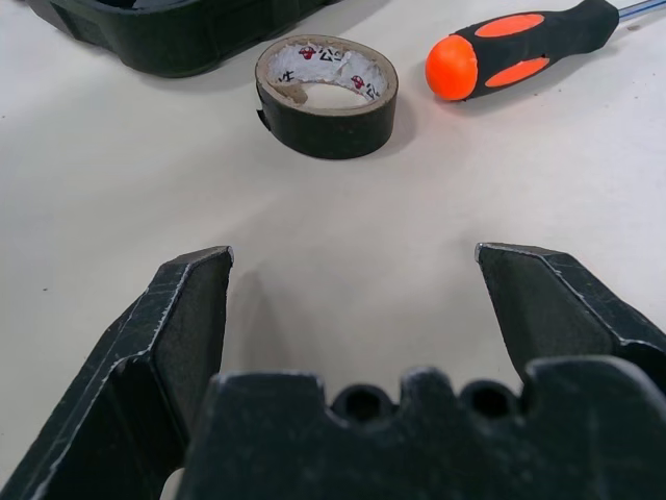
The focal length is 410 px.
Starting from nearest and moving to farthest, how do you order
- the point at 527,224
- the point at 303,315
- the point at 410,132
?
the point at 303,315, the point at 527,224, the point at 410,132

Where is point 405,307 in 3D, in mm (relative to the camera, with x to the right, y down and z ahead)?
(19, 16, 108)

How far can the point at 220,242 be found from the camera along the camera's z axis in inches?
4.70

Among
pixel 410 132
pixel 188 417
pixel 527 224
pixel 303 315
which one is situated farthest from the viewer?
pixel 410 132

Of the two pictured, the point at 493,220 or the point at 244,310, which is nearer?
the point at 244,310

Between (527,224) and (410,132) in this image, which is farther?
(410,132)

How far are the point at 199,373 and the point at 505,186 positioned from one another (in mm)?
112

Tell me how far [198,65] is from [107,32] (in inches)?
1.43

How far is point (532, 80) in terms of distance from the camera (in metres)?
0.170

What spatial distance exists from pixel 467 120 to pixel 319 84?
0.193 feet

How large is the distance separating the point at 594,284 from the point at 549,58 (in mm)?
124

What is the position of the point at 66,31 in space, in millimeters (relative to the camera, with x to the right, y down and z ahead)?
(-121, -98, 185)

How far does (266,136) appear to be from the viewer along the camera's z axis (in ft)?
0.487

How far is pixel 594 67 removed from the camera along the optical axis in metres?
0.176

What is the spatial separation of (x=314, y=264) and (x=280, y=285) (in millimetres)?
12

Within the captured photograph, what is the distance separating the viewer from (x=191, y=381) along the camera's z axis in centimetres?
6.8

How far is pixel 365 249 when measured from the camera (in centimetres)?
12.0

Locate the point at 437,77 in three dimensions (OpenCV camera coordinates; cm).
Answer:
(3.8, -6.0, 14.7)

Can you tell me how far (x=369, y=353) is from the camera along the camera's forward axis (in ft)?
0.330

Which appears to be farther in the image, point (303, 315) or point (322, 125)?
point (322, 125)

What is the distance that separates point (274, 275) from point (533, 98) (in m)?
0.129

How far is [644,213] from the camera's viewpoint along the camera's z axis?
0.131 meters

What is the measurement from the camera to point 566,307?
0.068 meters
